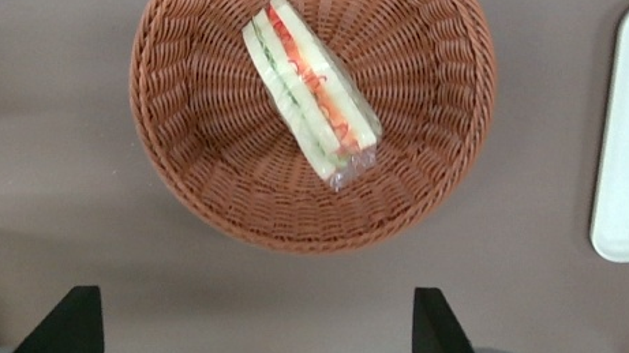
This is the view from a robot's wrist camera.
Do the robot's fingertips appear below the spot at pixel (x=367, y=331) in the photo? no
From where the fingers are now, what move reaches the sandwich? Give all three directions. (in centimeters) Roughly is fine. 2 centimetres right, 4 centimetres up and 23 centimetres forward
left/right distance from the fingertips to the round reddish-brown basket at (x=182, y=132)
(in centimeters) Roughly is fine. 9 centimetres left
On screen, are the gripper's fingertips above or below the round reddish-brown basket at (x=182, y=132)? below
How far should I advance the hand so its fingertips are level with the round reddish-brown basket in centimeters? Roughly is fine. 31 centimetres
